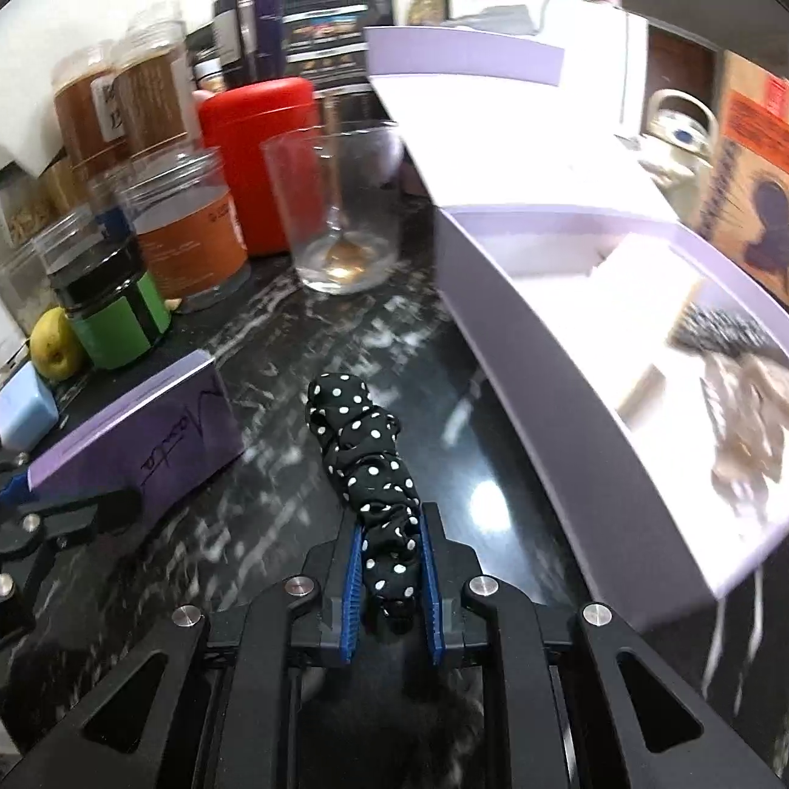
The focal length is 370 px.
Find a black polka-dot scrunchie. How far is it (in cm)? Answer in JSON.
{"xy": [356, 434], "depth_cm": 13.7}
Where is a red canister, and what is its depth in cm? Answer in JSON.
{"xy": [238, 119], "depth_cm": 19.3}
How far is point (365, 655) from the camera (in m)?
0.110
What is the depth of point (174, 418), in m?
0.126
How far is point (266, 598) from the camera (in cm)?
7.3
